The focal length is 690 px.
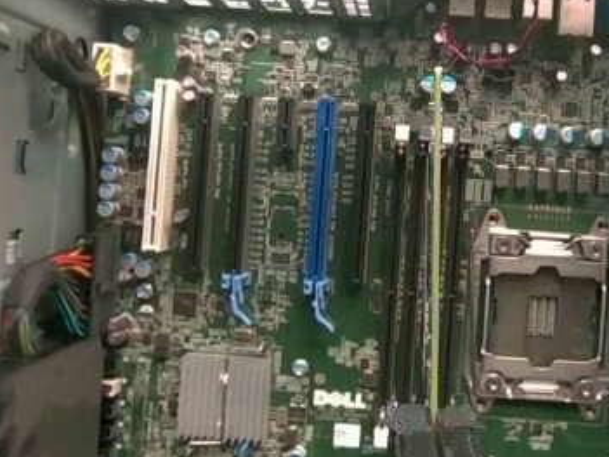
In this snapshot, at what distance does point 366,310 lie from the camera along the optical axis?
13.91 inches

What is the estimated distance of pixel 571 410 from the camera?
0.341 meters

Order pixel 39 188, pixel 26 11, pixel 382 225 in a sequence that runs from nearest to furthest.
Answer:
pixel 26 11, pixel 39 188, pixel 382 225

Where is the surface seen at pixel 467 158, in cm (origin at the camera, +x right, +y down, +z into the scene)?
(8.2, -3.5, 33.6)

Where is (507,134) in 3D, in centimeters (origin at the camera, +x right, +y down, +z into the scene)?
(10.4, -4.8, 33.7)

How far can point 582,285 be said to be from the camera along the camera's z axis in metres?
0.334

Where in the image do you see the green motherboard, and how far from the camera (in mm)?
(575, 98), 331 mm

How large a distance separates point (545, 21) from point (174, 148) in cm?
19.6

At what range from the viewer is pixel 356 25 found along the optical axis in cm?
34.5

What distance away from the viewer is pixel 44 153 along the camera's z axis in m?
0.330

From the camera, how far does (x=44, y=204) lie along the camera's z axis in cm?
33.5

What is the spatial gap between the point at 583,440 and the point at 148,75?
0.957ft

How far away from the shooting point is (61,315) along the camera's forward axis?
342 mm

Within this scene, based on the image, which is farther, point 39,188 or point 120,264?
point 120,264

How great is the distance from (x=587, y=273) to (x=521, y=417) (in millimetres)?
81

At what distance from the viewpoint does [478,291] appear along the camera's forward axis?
0.342 m

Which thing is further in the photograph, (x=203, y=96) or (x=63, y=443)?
(x=203, y=96)

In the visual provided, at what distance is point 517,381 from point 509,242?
7.0cm
